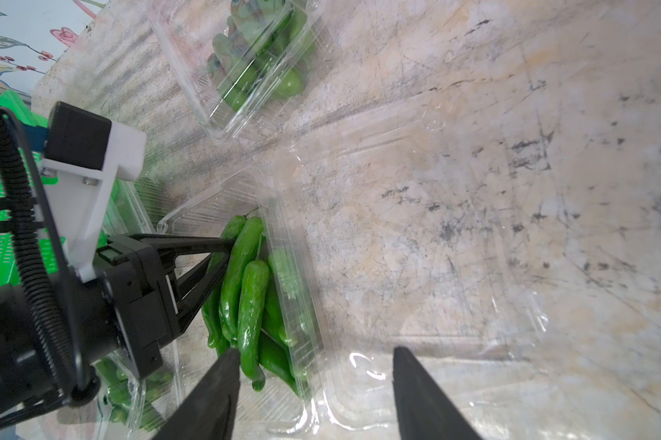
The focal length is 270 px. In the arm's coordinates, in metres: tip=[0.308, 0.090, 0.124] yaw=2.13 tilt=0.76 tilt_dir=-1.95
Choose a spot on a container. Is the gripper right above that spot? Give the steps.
Container: pixel (243, 39)
Going straight down, the gripper lands at: (395, 308)
Gap right in the picture ≈ -0.116 m
Gap up in the picture ≈ 0.212 m
Picture right, in the arm's axes = (cos(yaw), sin(yaw)) = (cos(2.13), sin(2.13)) = (-0.531, 0.848)
Picture up, in the arm's axes = (-sin(yaw), cos(yaw)) = (-0.848, -0.531)
Move = gap right × picture right + gap up × picture up = -0.116 × (-0.531, 0.848) + 0.212 × (-0.848, -0.531) = (-0.118, -0.211) m
Target = tip + move = (0.308, 0.090) + (-0.118, -0.211) = (0.190, -0.121) m
Distance to move = √((-0.118)² + (-0.211)²) = 0.242 m
Lined up (within 0.02 m)? 0.242 ≥ 0.02, so no
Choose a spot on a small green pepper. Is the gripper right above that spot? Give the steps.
Small green pepper: pixel (256, 270)
Going straight down, the gripper lands at: (395, 308)
Gap right in the picture ≈ -0.096 m
Gap up in the picture ≈ 0.024 m
Picture right, in the arm's axes = (cos(yaw), sin(yaw)) = (cos(2.13), sin(2.13)) = (-0.531, 0.848)
Picture up, in the arm's axes = (-sin(yaw), cos(yaw)) = (-0.848, -0.531)
Move = gap right × picture right + gap up × picture up = -0.096 × (-0.531, 0.848) + 0.024 × (-0.848, -0.531) = (0.031, -0.094) m
Target = tip + move = (0.308, 0.090) + (0.031, -0.094) = (0.339, -0.004) m
Distance to move = √(0.031² + (-0.094)²) = 0.099 m
Lined up (within 0.02 m)? 0.099 ≥ 0.02, so no
